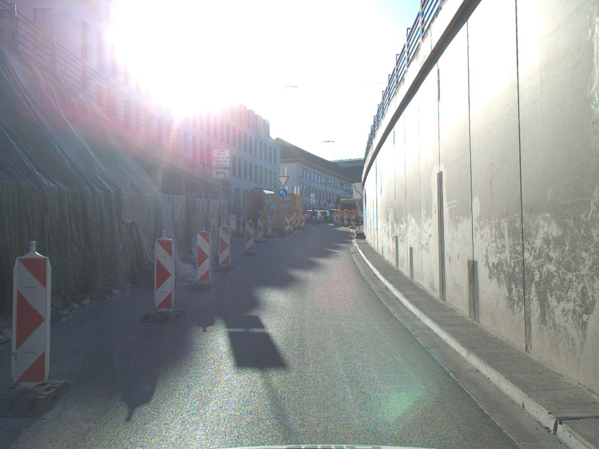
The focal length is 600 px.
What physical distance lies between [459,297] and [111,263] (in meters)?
6.57

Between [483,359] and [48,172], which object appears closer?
[483,359]

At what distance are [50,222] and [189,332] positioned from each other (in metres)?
2.84

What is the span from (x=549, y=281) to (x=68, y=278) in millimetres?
7227

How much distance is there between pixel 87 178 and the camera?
11247mm

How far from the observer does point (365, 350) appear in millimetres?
7235

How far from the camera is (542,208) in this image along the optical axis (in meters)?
6.16

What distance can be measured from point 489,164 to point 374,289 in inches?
227

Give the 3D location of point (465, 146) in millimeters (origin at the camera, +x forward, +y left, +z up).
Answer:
(9060, -2488, 1118)

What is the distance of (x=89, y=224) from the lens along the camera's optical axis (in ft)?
34.8

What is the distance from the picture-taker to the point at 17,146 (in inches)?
367

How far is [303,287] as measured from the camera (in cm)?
1336

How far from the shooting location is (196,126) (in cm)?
6695

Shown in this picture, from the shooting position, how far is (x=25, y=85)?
12.0 metres

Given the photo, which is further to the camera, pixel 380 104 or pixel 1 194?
pixel 380 104

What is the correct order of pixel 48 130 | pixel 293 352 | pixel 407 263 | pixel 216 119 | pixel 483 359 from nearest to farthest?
pixel 483 359, pixel 293 352, pixel 48 130, pixel 407 263, pixel 216 119

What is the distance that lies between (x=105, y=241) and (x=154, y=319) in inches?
125

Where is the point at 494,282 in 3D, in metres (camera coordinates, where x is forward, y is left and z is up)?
(7.81, -2.52, -0.71)

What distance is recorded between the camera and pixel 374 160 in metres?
24.4

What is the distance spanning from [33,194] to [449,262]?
6605mm

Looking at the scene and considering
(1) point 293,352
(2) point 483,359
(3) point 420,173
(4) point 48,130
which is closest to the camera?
(2) point 483,359

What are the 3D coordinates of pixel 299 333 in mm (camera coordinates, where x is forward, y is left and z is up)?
(8201, -3, -1405)

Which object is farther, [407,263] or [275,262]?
[275,262]
